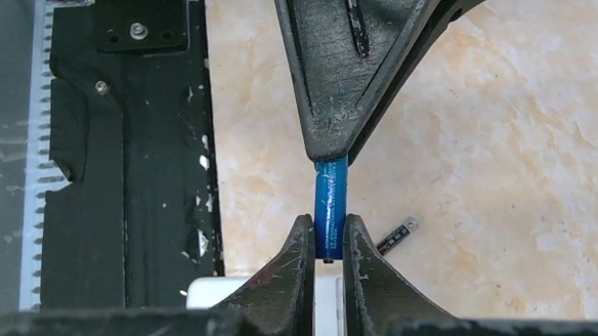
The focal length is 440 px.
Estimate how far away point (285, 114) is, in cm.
35.6
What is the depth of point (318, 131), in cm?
13.7
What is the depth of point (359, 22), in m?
0.14
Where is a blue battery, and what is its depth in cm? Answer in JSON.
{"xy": [331, 180], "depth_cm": 14.0}
